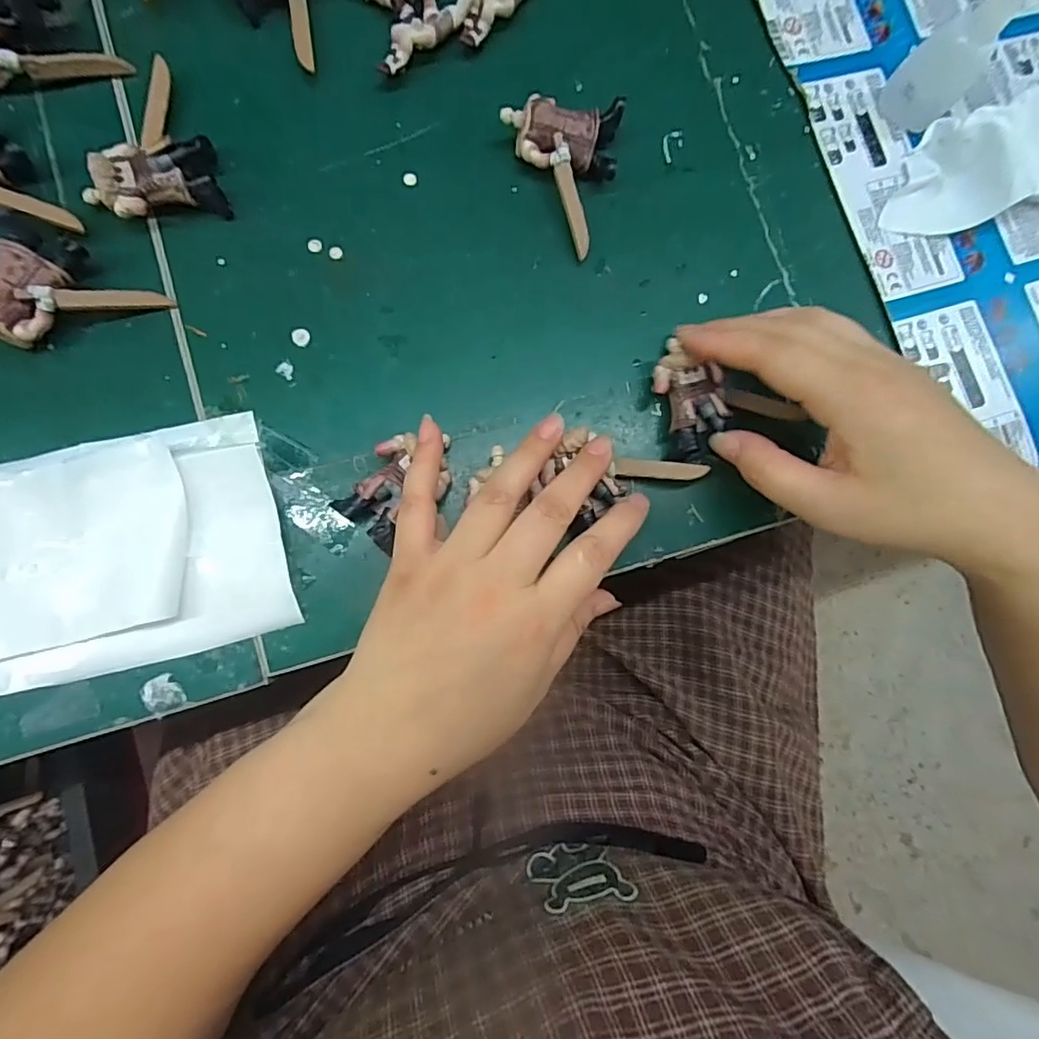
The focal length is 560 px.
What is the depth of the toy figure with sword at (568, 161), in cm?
28.7
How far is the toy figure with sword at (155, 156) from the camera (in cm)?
26.6
